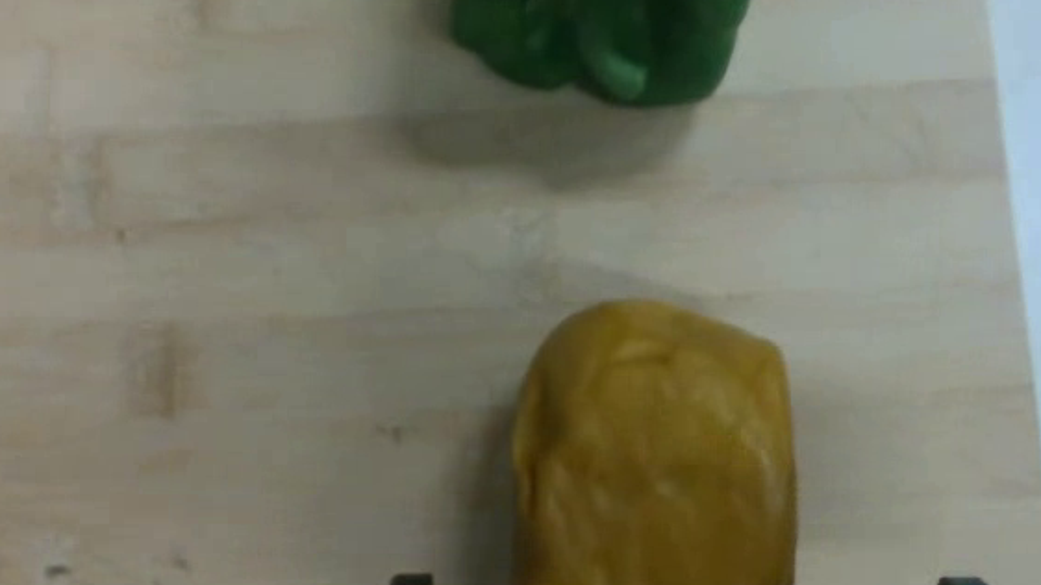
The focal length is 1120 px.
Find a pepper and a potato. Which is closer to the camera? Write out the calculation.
Pepper: pixel (604, 19), depth ≈ 23.4 cm
Potato: pixel (652, 526), depth ≈ 20.0 cm
Comparison: 20.0 < 23.4
Closer: potato
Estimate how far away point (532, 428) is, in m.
0.21
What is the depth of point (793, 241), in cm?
25.8
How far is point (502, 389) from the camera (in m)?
0.26
